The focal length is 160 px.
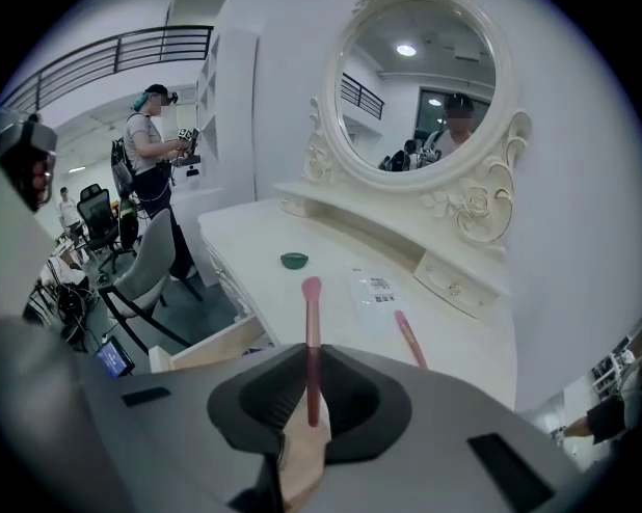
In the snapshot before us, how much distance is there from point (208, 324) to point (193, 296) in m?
0.350

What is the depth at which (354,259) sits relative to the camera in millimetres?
357

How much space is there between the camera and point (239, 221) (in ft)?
1.578

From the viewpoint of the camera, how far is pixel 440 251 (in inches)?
10.02

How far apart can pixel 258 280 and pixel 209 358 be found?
18.2cm

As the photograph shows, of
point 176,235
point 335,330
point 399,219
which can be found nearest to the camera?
point 335,330

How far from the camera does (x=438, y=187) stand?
30.8cm

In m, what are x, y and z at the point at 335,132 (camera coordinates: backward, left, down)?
(-0.440, -0.048, -0.403)

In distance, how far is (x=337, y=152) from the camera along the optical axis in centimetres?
46.2

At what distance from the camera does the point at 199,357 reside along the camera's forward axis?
0.668 feet

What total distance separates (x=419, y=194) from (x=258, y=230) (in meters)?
0.445

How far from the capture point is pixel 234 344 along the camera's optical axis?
255 mm

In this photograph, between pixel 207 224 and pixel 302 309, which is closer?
pixel 302 309

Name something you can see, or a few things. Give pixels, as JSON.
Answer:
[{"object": "brush", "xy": [312, 335]}]

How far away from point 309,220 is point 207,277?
1.127 meters

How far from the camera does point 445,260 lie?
249 mm

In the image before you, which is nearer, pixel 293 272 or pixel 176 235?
pixel 293 272

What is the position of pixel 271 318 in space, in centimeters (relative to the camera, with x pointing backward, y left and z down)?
(-20.8, 7.1, 8.8)
